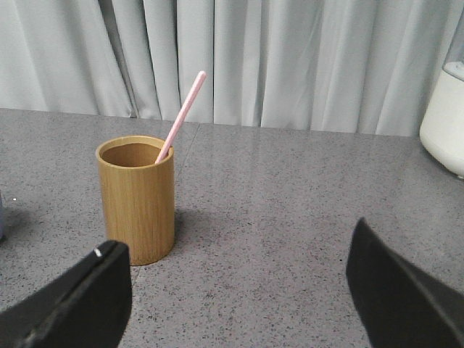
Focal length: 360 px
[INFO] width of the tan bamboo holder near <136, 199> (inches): 3.0
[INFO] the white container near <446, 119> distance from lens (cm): 63.9
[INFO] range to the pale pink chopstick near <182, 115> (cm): 38.2
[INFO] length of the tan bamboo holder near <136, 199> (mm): 151
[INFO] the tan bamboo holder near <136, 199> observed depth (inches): 14.8
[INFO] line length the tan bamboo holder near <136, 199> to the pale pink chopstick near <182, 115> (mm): 101
